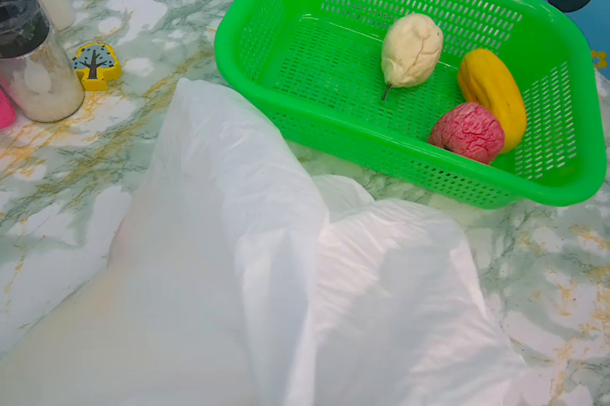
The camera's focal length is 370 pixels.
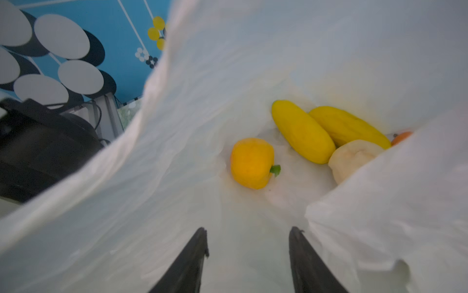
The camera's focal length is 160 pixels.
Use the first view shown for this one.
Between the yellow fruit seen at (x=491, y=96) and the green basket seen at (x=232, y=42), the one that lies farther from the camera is the yellow fruit.
